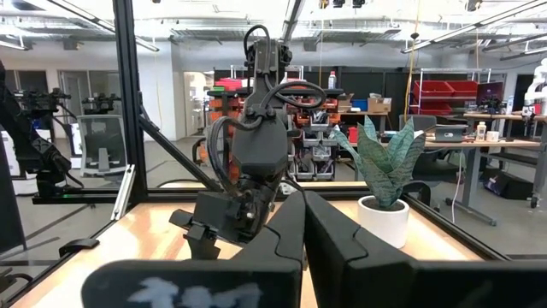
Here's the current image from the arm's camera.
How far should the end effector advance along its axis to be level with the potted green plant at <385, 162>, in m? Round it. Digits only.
0.35
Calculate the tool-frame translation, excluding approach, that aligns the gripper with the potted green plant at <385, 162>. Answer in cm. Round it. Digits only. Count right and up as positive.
(+18, -13)
